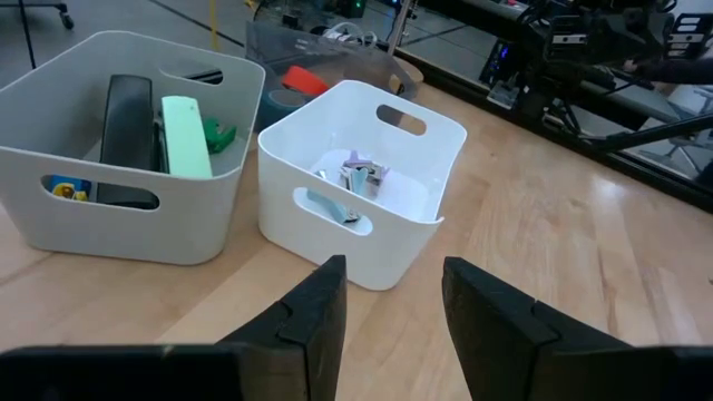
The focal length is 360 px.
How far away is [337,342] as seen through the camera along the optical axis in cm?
8.5

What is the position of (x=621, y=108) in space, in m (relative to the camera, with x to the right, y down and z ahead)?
(0.654, -0.241, 0.893)

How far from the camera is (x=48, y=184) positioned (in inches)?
8.49

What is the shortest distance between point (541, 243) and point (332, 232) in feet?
0.881

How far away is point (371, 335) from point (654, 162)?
732 millimetres

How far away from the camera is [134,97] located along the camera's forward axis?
0.281 metres

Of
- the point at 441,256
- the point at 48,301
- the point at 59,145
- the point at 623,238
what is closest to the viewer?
the point at 48,301

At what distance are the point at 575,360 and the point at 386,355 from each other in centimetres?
20.3

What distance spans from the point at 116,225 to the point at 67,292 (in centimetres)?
4.8

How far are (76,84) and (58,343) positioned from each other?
7.26 inches

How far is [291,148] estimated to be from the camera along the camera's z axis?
308 millimetres

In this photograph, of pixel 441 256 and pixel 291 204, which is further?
pixel 441 256

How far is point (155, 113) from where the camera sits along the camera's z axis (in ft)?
1.072

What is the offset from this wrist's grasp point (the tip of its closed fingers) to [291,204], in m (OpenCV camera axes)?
(-0.055, -0.019, 0.128)

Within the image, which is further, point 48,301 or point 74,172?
point 48,301

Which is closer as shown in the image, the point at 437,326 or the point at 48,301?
the point at 48,301

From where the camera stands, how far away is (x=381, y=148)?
399mm

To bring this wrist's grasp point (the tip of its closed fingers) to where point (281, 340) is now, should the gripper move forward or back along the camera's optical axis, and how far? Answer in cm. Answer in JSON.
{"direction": "back", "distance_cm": 5.0}

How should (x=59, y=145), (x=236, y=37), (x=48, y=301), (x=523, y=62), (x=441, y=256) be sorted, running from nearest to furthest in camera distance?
(x=48, y=301), (x=59, y=145), (x=441, y=256), (x=523, y=62), (x=236, y=37)

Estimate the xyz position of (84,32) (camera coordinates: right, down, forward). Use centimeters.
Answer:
(-190.9, -119.3, 247.5)

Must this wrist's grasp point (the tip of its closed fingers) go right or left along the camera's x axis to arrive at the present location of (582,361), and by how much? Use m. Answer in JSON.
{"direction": "right", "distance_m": 0.020}

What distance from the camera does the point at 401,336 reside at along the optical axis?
0.252 m

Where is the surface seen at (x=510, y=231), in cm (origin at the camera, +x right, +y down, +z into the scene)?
(16.6, 2.9, 39.5)

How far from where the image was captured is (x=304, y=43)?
48.7 centimetres

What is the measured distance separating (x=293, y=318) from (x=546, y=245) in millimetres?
393

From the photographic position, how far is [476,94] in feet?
2.339

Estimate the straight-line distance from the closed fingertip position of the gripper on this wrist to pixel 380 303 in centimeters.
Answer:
16.9
